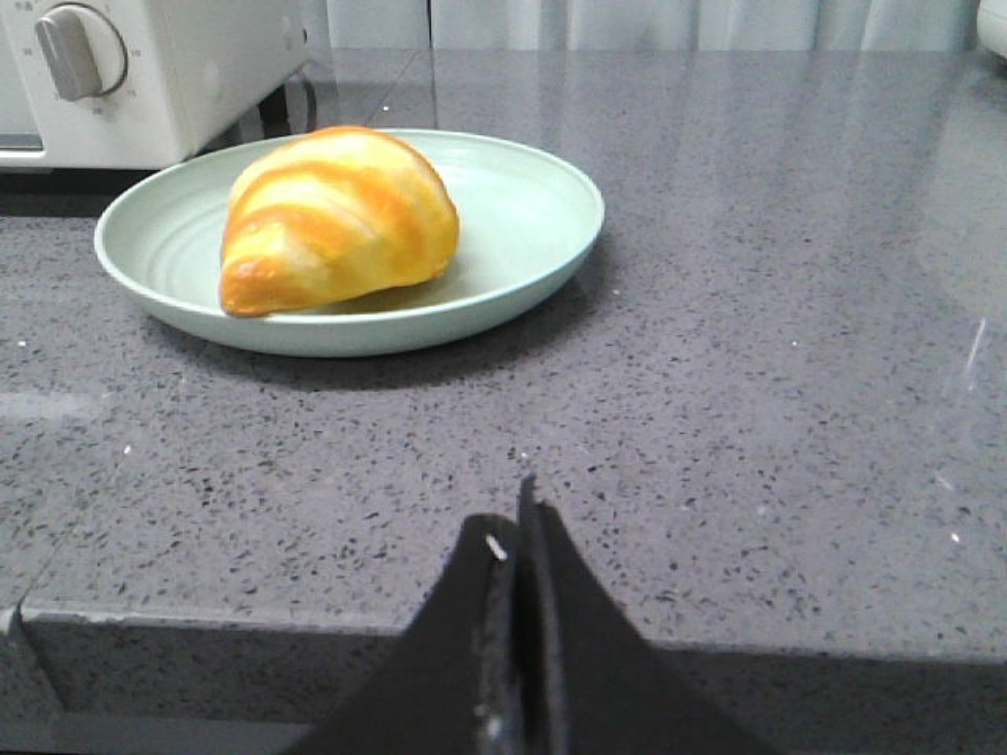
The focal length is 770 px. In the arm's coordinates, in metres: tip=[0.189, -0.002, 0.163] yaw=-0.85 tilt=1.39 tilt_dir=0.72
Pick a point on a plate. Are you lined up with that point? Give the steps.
Plate: at (535, 236)
Where the gripper would land if it went straight down: below the image
Gap right in the image ≈ 0.011 m
Gap up in the image ≈ 0.231 m
Image right, in the arm's axes = (cos(yaw), sin(yaw)) = (cos(-0.85), sin(-0.85)) = (0.660, -0.751)
Image up, in the arm's axes = (-sin(yaw), cos(yaw)) = (0.751, 0.660)
Move = gap right × image right + gap up × image up = 0.011 × (0.660, -0.751) + 0.231 × (0.751, 0.660) = (0.181, 0.144) m
New position = tip + move = (0.189, -0.002) + (0.181, 0.144) = (0.370, 0.142) m
Length of the move = √(0.181² + 0.144²) = 0.231 m
Lined up (within 0.02 m)? 0.231 ≥ 0.02, so no
